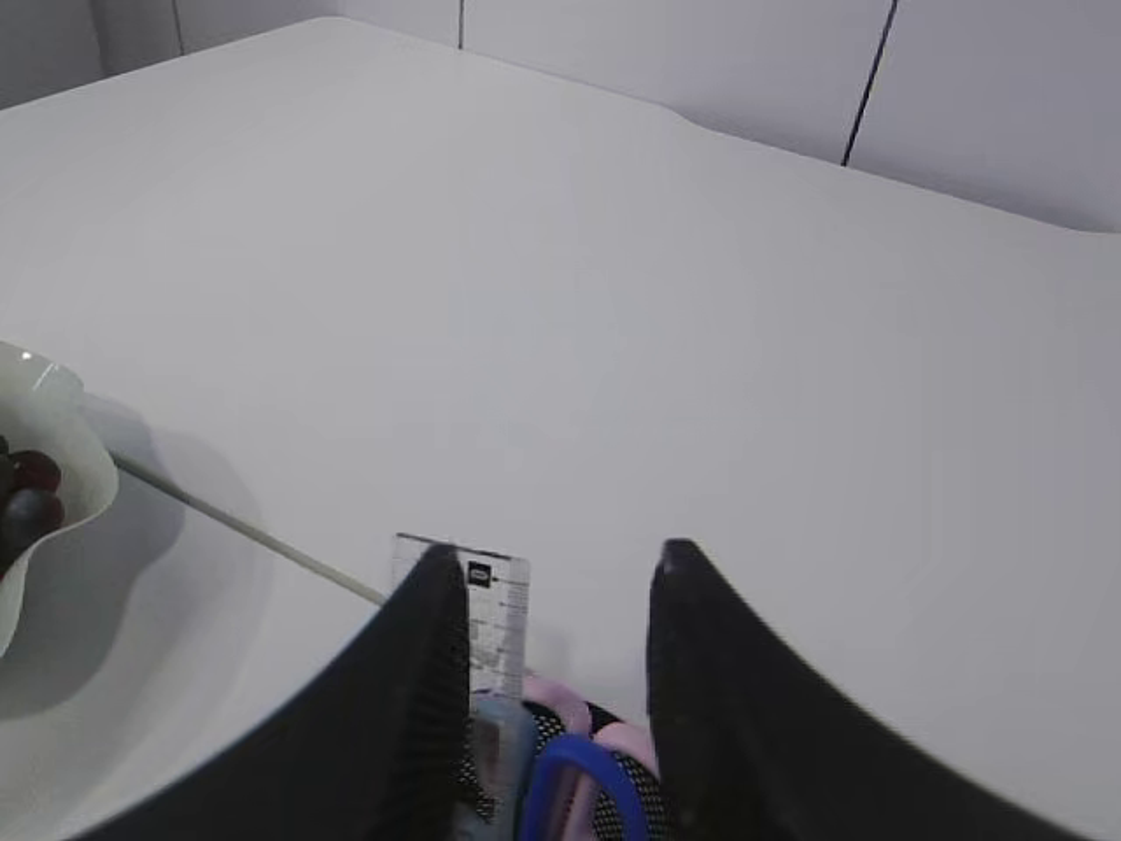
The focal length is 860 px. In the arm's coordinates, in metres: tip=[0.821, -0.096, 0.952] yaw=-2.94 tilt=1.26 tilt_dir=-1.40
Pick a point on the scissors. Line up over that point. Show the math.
Scissors: pixel (571, 778)
Going straight down, the gripper lands at: (514, 814)
Gap right in the image ≈ 0.012 m
Gap up in the image ≈ 0.005 m
Image right, in the arm's axes = (cos(yaw), sin(yaw)) = (cos(-2.94), sin(-2.94)) = (-0.980, -0.200)
Image up, in the arm's axes = (-sin(yaw), cos(yaw)) = (0.200, -0.980)
Move = gap right × image right + gap up × image up = 0.012 × (-0.980, -0.200) + 0.005 × (0.200, -0.980) = (-0.011, -0.007) m
Target = tip + move = (0.821, -0.096) + (-0.011, -0.007) = (0.810, -0.103) m
Distance to move = √((-0.011)² + (-0.007)²) = 0.013 m
Already lined up (within 0.02 m)? 0.013 < 0.02, so yes
